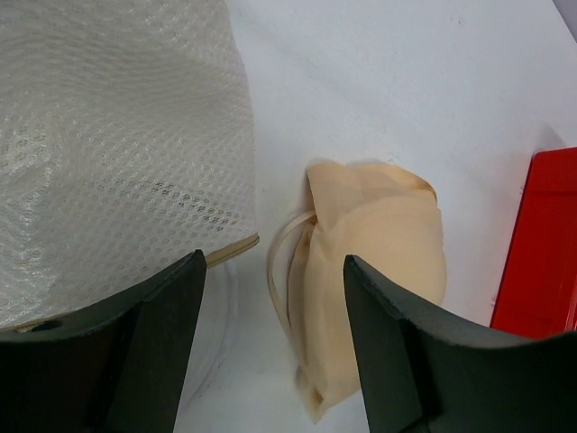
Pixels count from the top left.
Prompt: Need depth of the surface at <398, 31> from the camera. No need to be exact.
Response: Roughly 12 inches from the viewpoint.

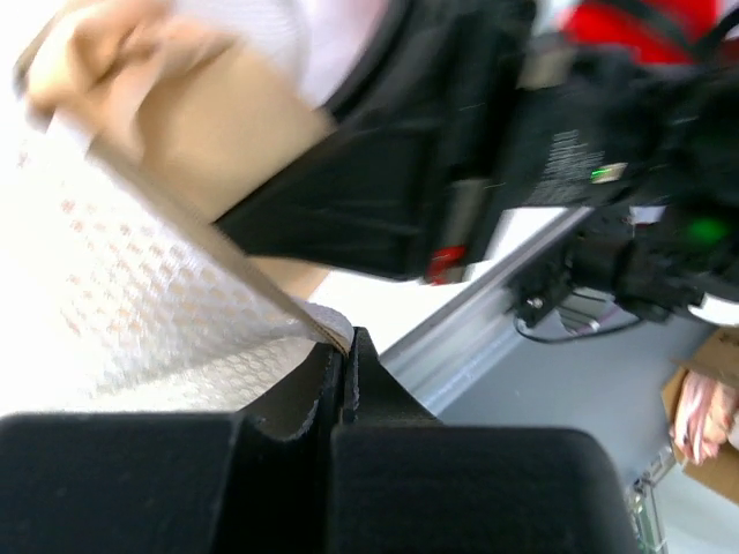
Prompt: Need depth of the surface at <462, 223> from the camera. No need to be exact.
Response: Roughly 6 inches from the viewpoint.

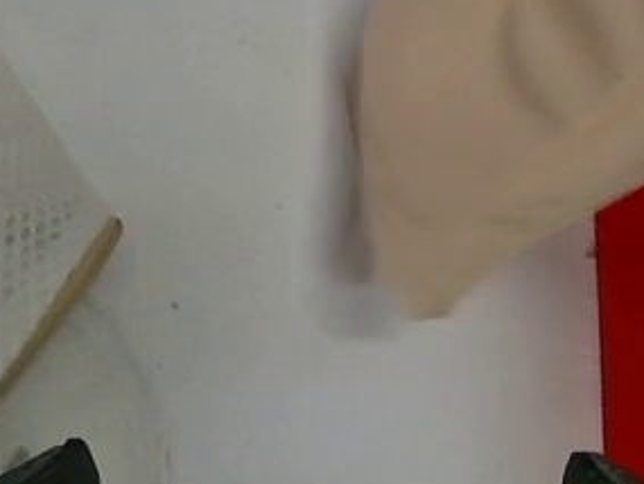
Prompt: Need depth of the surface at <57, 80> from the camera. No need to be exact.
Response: Roughly 12 inches from the viewpoint.

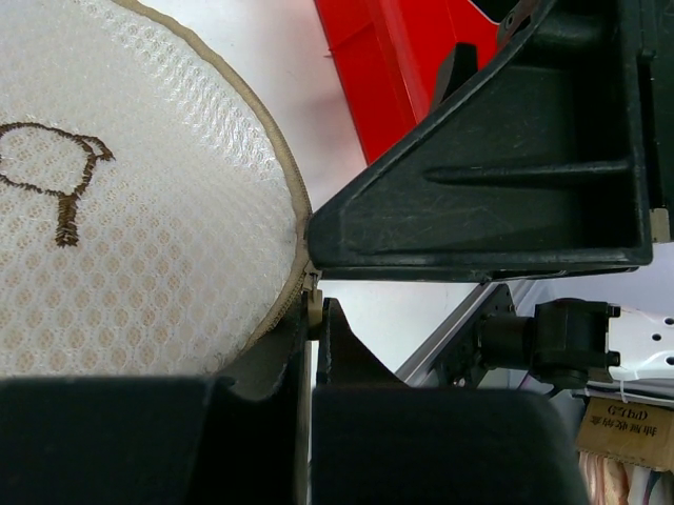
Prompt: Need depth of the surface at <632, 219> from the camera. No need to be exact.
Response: Roughly 4 inches from the viewpoint.

